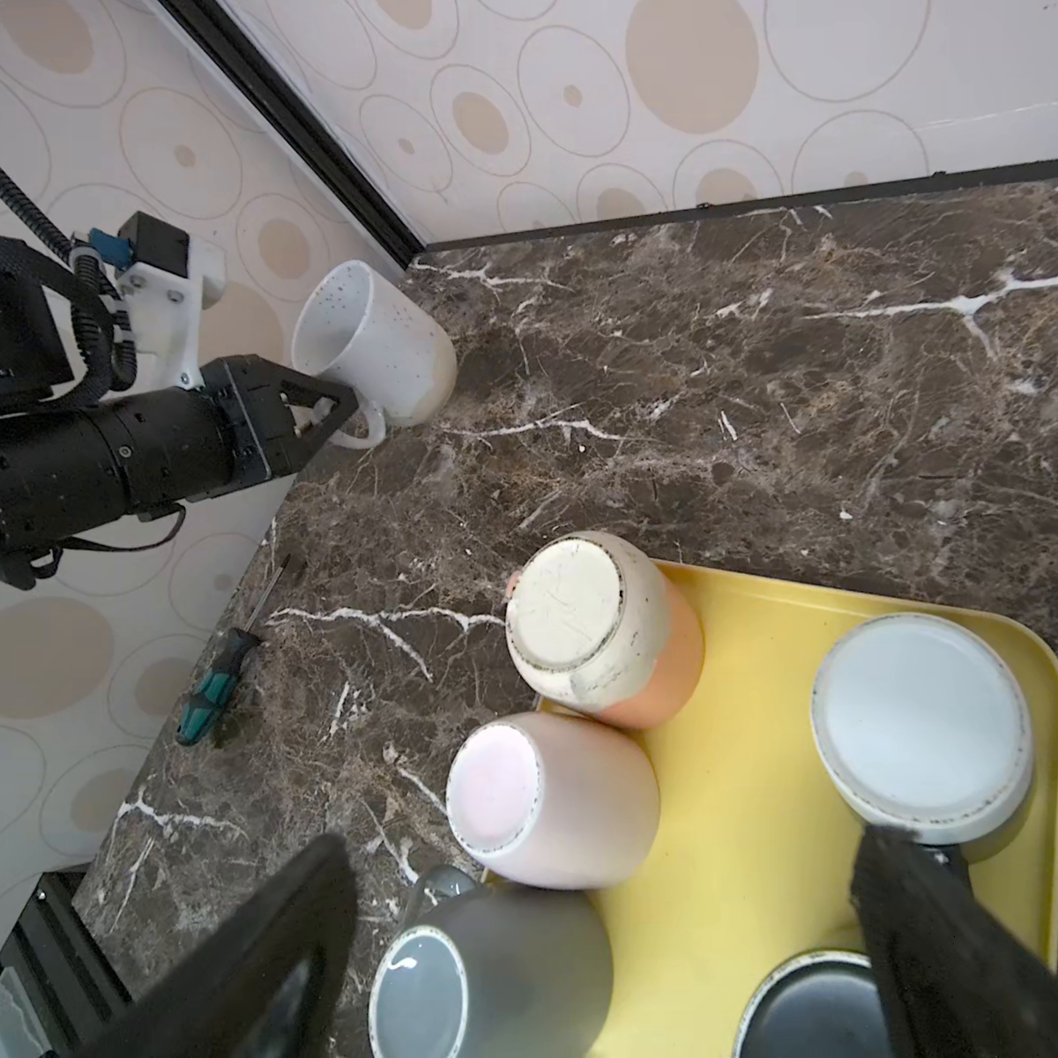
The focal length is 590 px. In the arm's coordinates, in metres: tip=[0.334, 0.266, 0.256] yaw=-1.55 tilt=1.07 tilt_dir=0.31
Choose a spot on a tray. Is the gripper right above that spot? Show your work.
Tray: at (752, 778)
Where the gripper would land: (835, 879)
Offset right in the picture ≈ -0.033 m
Offset up in the picture ≈ 0.044 m
Picture right, in the arm's axes = (cos(yaw), sin(yaw)) = (cos(-1.55), sin(-1.55)) = (0.021, -1.000)
Picture up, in the arm's axes = (-sin(yaw), cos(yaw)) = (1.000, 0.021)
Move = offset right · picture right + offset up · picture up = -0.033 · (0.021, -1.000) + 0.044 · (1.000, 0.021) = (0.043, 0.034) m
Goal = tip + move = (0.334, 0.266) + (0.043, 0.034) = (0.377, 0.300) m
Length of the move = √(0.043² + 0.034²) = 0.055 m
Lined up (within 0.02 m)? 0.055 ≥ 0.02, so no
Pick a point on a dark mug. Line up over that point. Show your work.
Dark mug: at (826, 1018)
Where the gripper would land: (835, 879)
Offset right in the picture ≈ 0.004 m
Offset up in the picture ≈ -0.037 m
Picture right, in the arm's axes = (cos(yaw), sin(yaw)) = (cos(-1.55), sin(-1.55)) = (0.021, -1.000)
Picture up, in the arm's axes = (-sin(yaw), cos(yaw)) = (1.000, 0.021)
Move = offset right · picture right + offset up · picture up = 0.004 · (0.021, -1.000) + (-0.037) · (1.000, 0.021) = (-0.037, -0.005) m
Goal = tip + move = (0.334, 0.266) + (-0.037, -0.005) = (0.297, 0.261) m
Length of the move = √((-0.037)² + (-0.005)²) = 0.037 m
Lined up to begin with (within 0.02 m)? 0.037 ≥ 0.02, so no
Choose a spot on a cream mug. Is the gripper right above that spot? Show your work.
Cream mug: at (592, 622)
Where the gripper would land: (835, 879)
Offset right in the picture ≈ -0.080 m
Offset up in the picture ≈ 0.103 m
Picture right, in the arm's axes = (cos(yaw), sin(yaw)) = (cos(-1.55), sin(-1.55)) = (0.021, -1.000)
Picture up, in the arm's axes = (-sin(yaw), cos(yaw)) = (1.000, 0.021)
Move = offset right · picture right + offset up · picture up = -0.080 · (0.021, -1.000) + 0.103 · (1.000, 0.021) = (0.101, 0.082) m
Goal = tip + move = (0.334, 0.266) + (0.101, 0.082) = (0.435, 0.348) m
Length of the move = √(0.101² + 0.082²) = 0.130 m
Lined up (within 0.02 m)? 0.130 ≥ 0.02, so no
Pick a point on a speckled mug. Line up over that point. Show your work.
Speckled mug: at (384, 345)
Where the gripper would land: (835, 879)
Offset right in the picture ≈ -0.211 m
Offset up in the picture ≈ 0.292 m
Picture right, in the arm's axes = (cos(yaw), sin(yaw)) = (cos(-1.55), sin(-1.55)) = (0.021, -1.000)
Picture up, in the arm's axes = (-sin(yaw), cos(yaw)) = (1.000, 0.021)
Move = offset right · picture right + offset up · picture up = -0.211 · (0.021, -1.000) + 0.292 · (1.000, 0.021) = (0.288, 0.217) m
Goal = tip + move = (0.334, 0.266) + (0.288, 0.217) = (0.622, 0.483) m
Length of the move = √(0.288² + 0.217²) = 0.361 m
Lined up to begin with (within 0.02 m)? 0.361 ≥ 0.02, so no
